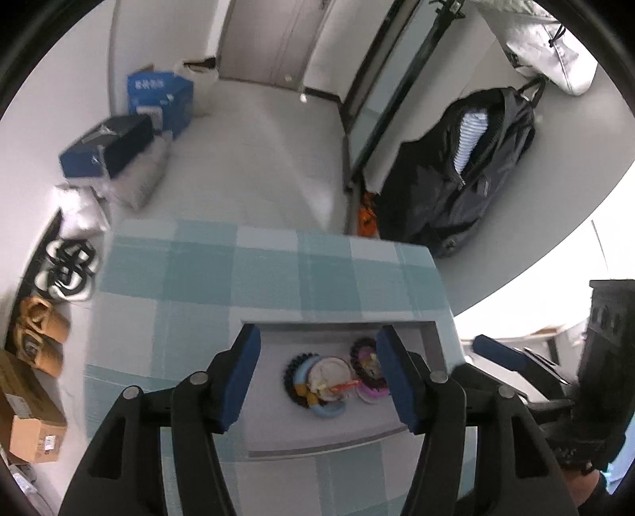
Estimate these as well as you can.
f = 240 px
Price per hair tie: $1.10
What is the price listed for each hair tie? Each hair tie is listed at $1.10.
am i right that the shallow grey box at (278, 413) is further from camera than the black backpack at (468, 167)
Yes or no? No.
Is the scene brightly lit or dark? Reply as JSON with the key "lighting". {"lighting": "brightly lit"}
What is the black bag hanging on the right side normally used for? It is normally used for carrying personal belongings.
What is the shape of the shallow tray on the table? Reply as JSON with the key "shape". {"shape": "rectangular"}
